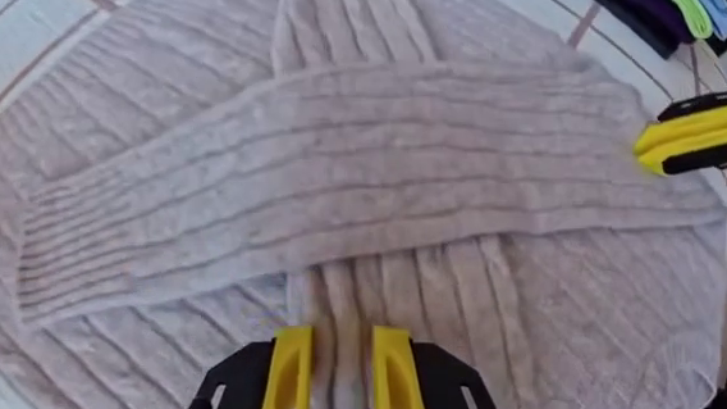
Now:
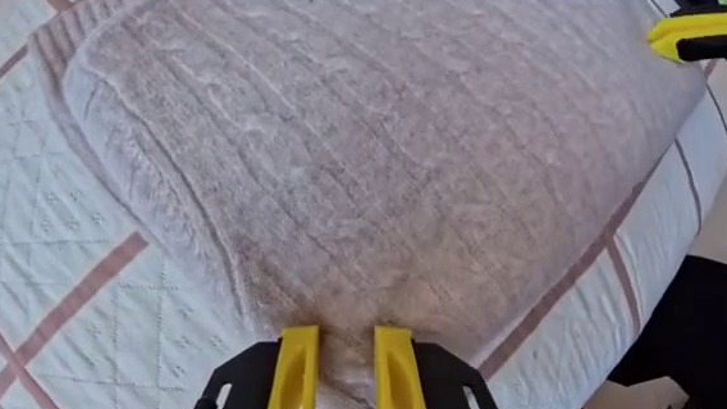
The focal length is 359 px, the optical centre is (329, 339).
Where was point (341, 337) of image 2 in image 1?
out of view
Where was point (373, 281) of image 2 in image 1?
out of view
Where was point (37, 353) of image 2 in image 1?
out of view
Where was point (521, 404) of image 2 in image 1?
out of view
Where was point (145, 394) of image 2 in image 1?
out of view
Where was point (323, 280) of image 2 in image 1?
out of view
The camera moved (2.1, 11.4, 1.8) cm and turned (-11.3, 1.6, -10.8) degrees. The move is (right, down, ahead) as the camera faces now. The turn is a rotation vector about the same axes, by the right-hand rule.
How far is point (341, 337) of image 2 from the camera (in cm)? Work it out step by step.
Same point in image 1: out of view, so can't triangulate
Depth: about 19.2 cm
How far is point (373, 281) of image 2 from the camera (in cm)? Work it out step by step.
Same point in image 1: out of view, so can't triangulate
Depth: about 19.0 cm
